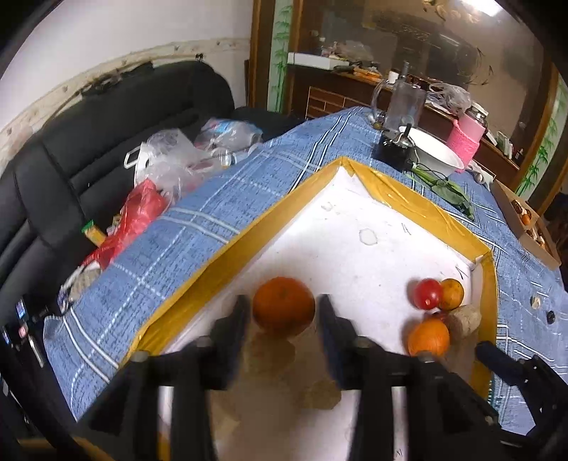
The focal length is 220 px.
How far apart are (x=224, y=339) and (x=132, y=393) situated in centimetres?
4.4

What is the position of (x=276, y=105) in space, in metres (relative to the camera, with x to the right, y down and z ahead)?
(-0.033, -0.870, 1.172)

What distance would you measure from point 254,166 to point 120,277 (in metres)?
0.199

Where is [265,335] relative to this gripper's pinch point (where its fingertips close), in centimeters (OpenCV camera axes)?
(-1.2, 3.0, 1.4)

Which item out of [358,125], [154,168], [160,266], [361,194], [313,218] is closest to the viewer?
[160,266]

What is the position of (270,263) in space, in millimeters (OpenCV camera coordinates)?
(-10, 16, 183)

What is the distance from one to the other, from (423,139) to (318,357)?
0.463m

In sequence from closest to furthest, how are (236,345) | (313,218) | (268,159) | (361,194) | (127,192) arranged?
(236,345) → (313,218) → (361,194) → (268,159) → (127,192)

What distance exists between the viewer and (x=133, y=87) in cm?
51.2

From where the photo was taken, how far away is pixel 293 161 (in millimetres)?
278

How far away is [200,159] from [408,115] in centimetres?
56.7

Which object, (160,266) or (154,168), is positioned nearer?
(160,266)

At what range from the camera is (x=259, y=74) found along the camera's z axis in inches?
38.59

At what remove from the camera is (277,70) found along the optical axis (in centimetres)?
98.8

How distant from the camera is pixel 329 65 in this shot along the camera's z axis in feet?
2.237

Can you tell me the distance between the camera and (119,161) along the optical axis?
57.1 centimetres

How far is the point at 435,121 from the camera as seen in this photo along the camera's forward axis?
608 millimetres

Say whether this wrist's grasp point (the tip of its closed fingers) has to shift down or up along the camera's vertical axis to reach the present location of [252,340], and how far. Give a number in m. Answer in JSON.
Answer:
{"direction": "down", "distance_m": 0.033}

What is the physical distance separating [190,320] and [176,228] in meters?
0.095

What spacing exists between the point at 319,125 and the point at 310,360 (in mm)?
403

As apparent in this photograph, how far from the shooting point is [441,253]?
21.3cm

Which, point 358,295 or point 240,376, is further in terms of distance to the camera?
point 358,295

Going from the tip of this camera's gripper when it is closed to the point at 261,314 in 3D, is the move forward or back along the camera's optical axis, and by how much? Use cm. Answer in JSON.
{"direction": "back", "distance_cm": 2.1}

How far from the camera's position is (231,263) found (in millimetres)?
150

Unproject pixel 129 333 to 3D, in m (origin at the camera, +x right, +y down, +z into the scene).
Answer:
(-0.114, 0.067, 0.123)

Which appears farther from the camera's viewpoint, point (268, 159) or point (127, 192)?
point (127, 192)

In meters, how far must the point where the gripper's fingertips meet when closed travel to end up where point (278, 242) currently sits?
0.076
